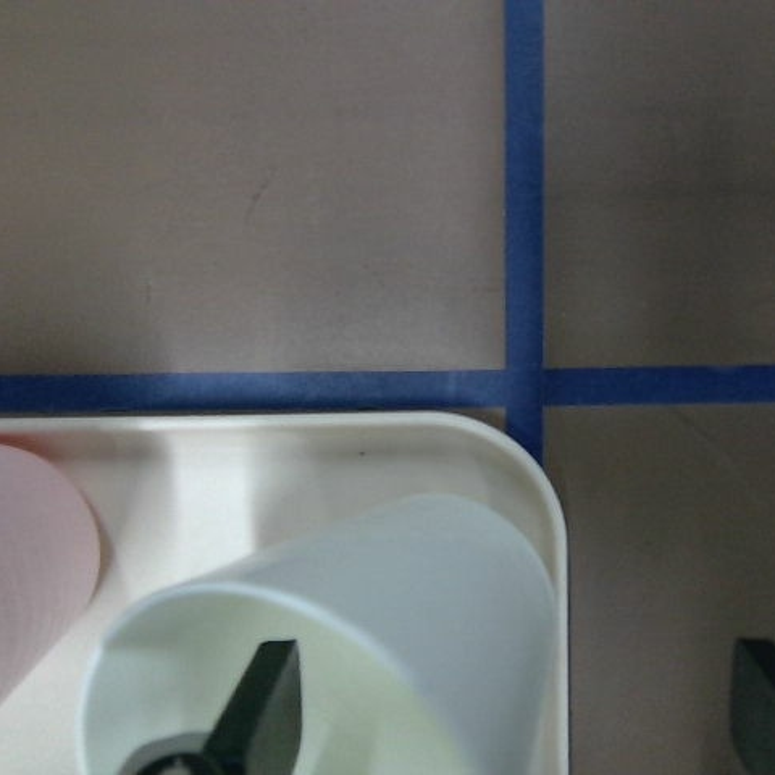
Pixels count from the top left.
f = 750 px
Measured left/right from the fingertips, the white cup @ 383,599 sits 3 cm to the left.
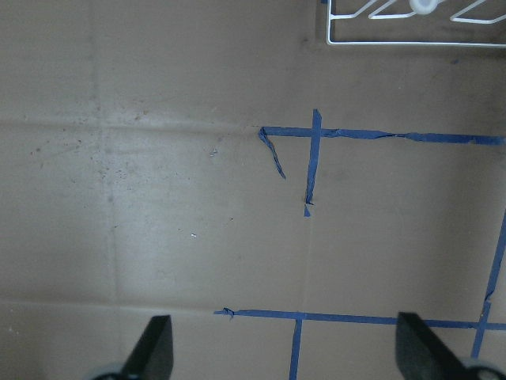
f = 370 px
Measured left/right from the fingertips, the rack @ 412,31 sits 15 cm to the right.
